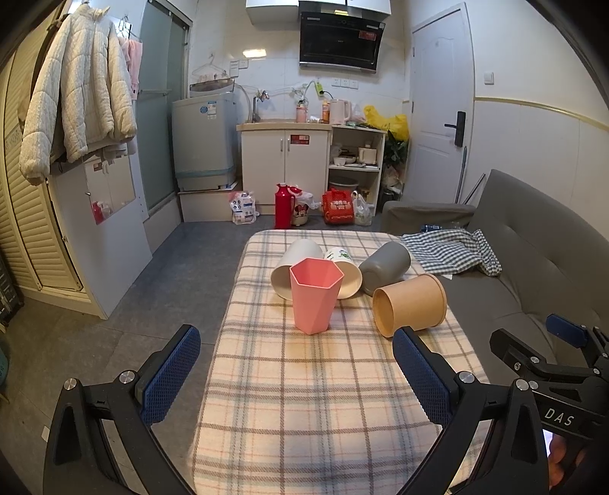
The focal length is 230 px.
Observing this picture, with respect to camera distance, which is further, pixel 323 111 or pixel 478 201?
pixel 323 111

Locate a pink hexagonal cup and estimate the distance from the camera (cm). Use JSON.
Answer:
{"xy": [314, 295], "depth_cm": 28.1}

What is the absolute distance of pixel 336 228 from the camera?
1.813 meters

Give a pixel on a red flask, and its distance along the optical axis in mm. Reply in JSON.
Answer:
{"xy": [282, 206], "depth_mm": 1644}

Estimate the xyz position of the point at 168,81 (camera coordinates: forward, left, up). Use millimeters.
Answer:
(1277, 1044, 1472)

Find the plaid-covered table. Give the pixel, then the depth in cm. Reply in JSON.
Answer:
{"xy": [305, 400], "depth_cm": 23.9}

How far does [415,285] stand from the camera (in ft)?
0.989

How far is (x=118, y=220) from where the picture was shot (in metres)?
1.011

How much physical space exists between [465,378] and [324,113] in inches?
85.77

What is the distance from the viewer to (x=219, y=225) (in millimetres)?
1850

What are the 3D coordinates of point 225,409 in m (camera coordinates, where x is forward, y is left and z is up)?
(0.221, 0.081, -0.170)

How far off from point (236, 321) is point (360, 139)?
80.78 inches

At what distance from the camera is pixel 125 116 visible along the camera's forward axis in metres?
0.629

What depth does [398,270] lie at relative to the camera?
37.9cm

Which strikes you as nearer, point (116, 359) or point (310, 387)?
point (310, 387)

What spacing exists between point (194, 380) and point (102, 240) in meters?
0.829

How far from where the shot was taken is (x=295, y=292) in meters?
0.293

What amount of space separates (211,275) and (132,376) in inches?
51.24

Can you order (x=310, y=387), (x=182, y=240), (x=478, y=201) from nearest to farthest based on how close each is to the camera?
1. (x=310, y=387)
2. (x=478, y=201)
3. (x=182, y=240)

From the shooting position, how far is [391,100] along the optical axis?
5.768 ft
